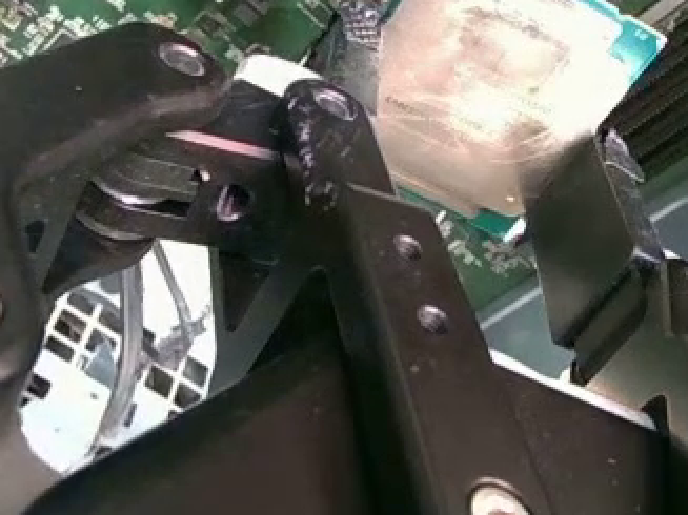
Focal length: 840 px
depth of the point at (632, 400) ... 104mm.
camera-to-point at (487, 120) distance ... 143mm.
range to the point at (510, 120) ... 143mm.
foreground pick, the point at (482, 444) vs the point at (386, 143) ... The point at (482, 444).
distance from camera to the point at (457, 291) ... 86mm.
depth to the point at (123, 162) ... 101mm.
